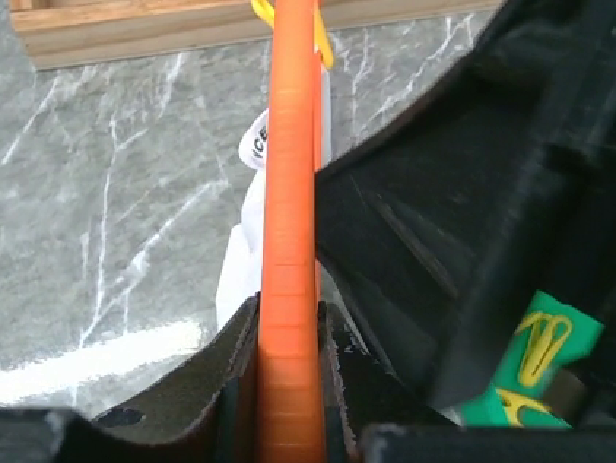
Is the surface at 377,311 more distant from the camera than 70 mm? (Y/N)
Y.
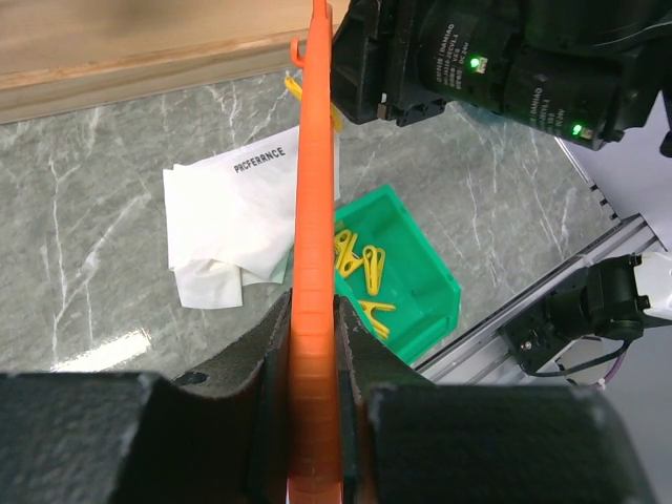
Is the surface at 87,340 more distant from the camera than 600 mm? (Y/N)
N.
